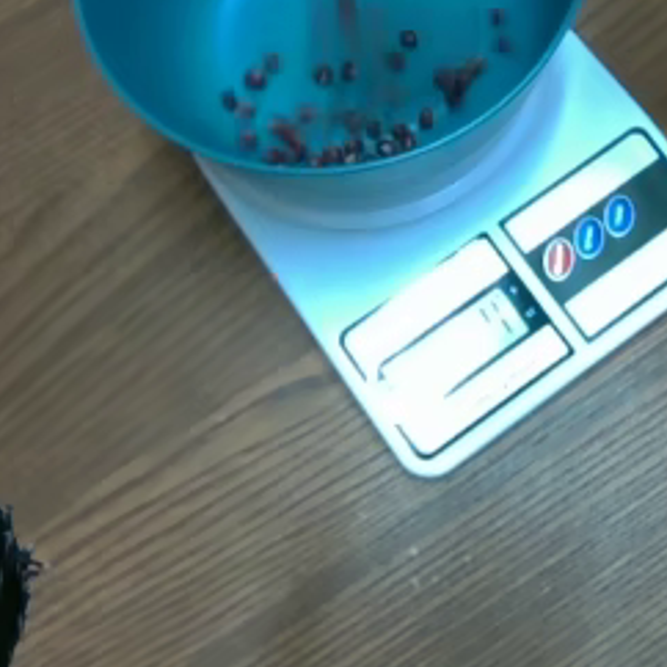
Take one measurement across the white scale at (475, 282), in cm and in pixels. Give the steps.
Actual size ~ 15.1 cm
Edge pixels: (308, 329), (637, 106)
Size in pixels = sqrt((637 - 308)**2 + (329 - 106)**2) = 397 px
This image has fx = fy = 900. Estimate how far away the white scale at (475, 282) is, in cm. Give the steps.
Distance from the camera = focal length * actual size / size in pixels = 900 * 15.1 / 397 = 34.2 cm
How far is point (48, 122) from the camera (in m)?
0.385
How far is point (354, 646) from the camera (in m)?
0.313
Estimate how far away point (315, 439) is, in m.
0.337
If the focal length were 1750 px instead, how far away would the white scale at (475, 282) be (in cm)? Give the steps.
Distance from the camera = focal length * actual size / size in pixels = 1750 * 15.1 / 397 = 66.6 cm
